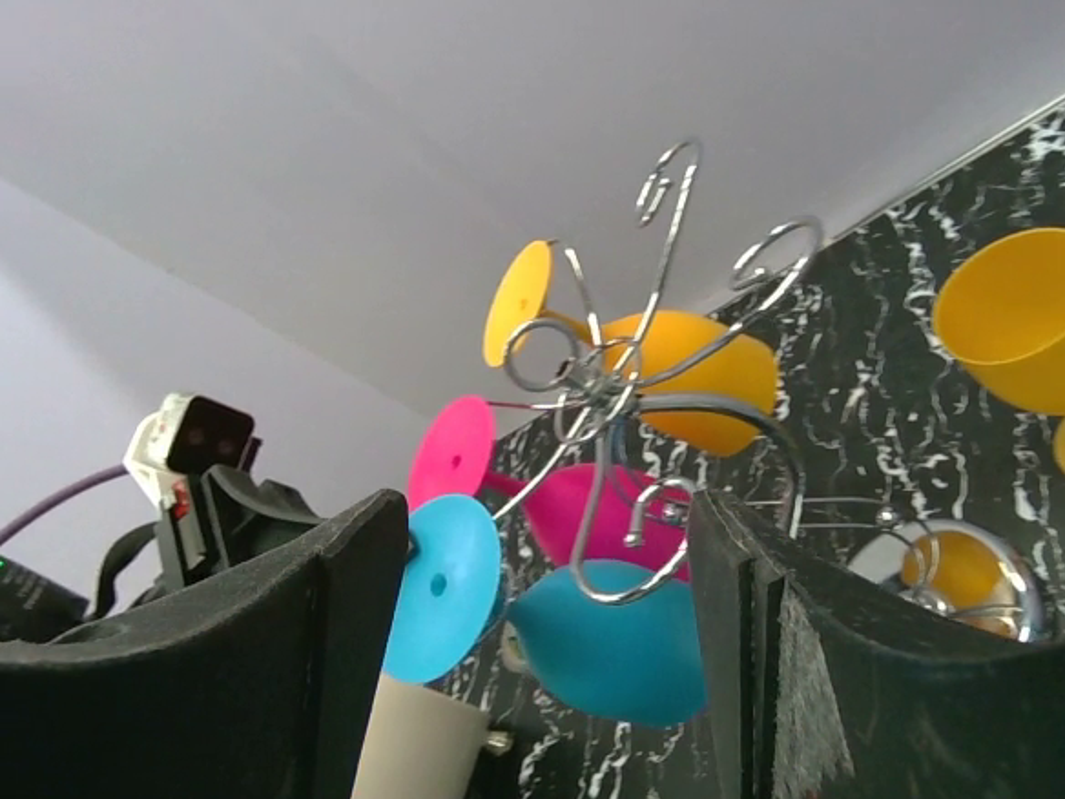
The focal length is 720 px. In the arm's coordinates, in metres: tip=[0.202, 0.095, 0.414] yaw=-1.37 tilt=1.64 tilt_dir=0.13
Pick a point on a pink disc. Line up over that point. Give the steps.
Pink disc: at (451, 460)
Going straight down, the gripper lands: right of the image
Error right in the image ≈ -0.160 m
Error up in the image ≈ 0.162 m
Image right, in the arm's axes = (cos(yaw), sin(yaw)) = (cos(-1.37), sin(-1.37)) = (0.199, -0.980)
Image up, in the arm's axes = (-sin(yaw), cos(yaw)) = (0.980, 0.199)
Move = error right × image right + error up × image up = -0.160 × (0.199, -0.980) + 0.162 × (0.980, 0.199) = (0.127, 0.189) m
Target = tip + move = (0.202, 0.095) + (0.127, 0.189) = (0.329, 0.284) m
Length of the move = √(0.127² + 0.189²) = 0.228 m
Lined up before moving (within 0.02 m)? 0.228 ≥ 0.02, so no
